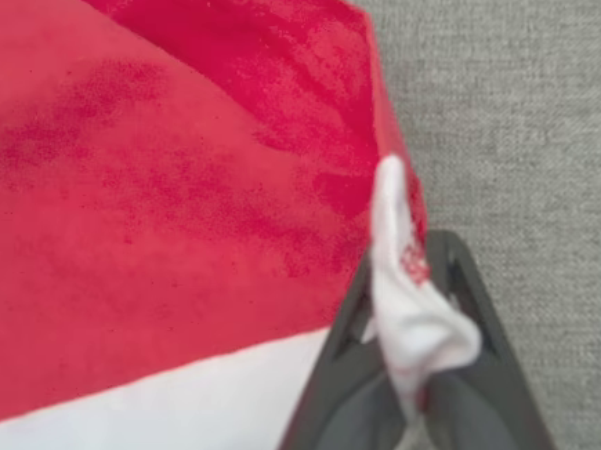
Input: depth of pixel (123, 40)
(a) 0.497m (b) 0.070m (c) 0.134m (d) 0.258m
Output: (c)
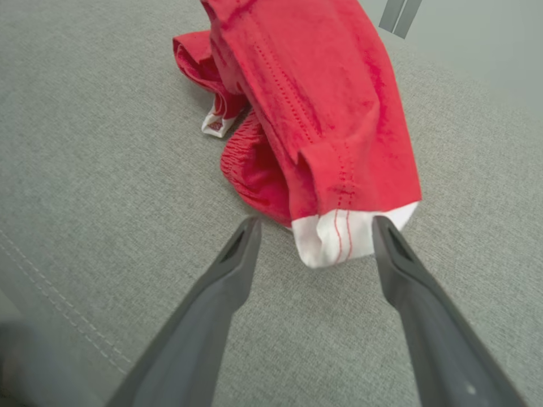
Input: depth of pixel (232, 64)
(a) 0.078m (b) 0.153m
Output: (b)
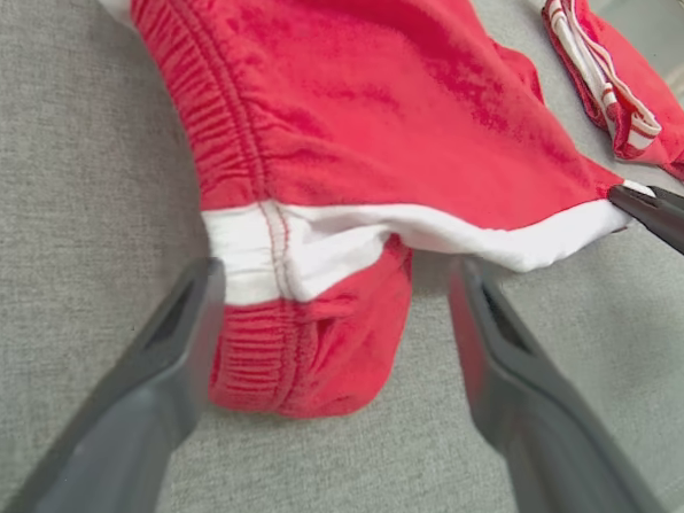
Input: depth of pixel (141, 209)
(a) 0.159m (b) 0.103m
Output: (a)
